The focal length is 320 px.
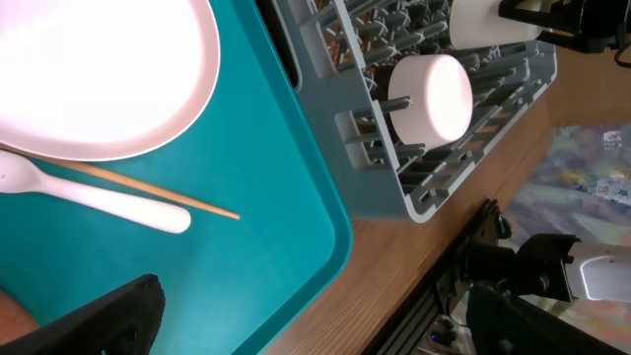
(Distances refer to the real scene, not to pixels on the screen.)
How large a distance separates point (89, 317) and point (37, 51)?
0.23 m

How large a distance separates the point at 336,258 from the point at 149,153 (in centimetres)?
22.7

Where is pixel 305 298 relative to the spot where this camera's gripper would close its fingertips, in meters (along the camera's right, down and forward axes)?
(-0.011, 0.095, 0.248)

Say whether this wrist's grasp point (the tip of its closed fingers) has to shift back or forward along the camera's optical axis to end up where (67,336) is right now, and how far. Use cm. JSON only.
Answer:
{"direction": "back", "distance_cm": 3.5}

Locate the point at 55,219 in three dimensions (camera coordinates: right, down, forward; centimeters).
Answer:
(-18.2, 2.9, 22.1)

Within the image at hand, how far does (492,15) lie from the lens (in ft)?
1.11

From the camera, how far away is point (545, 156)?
2.867 feet

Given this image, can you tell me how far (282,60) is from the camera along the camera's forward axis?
1.046 feet

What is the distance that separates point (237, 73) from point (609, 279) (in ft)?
1.55

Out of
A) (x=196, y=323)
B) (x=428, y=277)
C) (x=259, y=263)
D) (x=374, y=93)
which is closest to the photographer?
(x=196, y=323)

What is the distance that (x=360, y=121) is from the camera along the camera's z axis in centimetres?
29.8

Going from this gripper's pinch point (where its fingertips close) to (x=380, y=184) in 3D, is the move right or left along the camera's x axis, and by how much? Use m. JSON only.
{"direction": "right", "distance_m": 0.063}

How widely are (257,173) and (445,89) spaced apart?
0.22 meters

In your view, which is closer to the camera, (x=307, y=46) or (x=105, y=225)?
(x=105, y=225)

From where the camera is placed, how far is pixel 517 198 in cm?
98.7

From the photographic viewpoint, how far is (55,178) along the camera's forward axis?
21.4cm

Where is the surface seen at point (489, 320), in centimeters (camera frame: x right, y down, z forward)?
(4.6, 3.8, 8.4)

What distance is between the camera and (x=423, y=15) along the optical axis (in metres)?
0.44

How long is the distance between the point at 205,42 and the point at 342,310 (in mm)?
328

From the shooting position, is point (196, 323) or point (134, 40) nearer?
point (134, 40)

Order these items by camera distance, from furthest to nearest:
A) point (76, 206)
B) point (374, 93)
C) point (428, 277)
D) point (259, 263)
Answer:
point (428, 277) > point (374, 93) > point (259, 263) > point (76, 206)

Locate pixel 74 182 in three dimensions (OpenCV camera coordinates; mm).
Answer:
(-169, 3, 221)

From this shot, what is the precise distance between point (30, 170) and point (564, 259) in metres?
0.54

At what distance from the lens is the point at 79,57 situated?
227 millimetres

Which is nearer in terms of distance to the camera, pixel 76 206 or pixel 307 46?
pixel 76 206

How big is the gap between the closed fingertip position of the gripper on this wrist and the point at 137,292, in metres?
0.05

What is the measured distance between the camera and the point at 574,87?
2.447 feet
